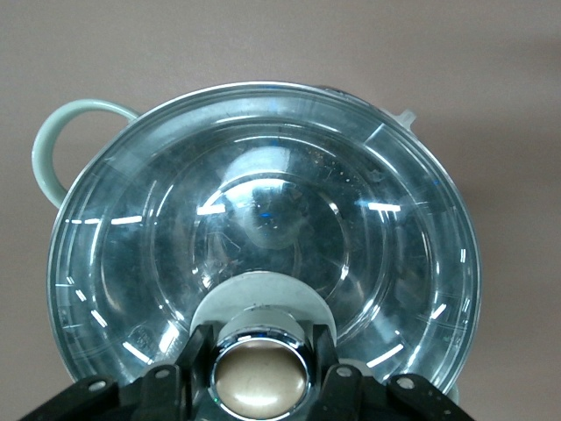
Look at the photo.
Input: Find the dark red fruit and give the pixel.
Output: can't see any dark red fruit
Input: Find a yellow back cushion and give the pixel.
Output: yellow back cushion not found
Input: What's the depth to the tan knob? A rough figure will do. Write numbers in words.
Output: fourteen centimetres
Input: What's the z-distance of the spot at pixel (148,379) from the camera? A rough figure will do. Write numbers in words.
Output: eleven centimetres
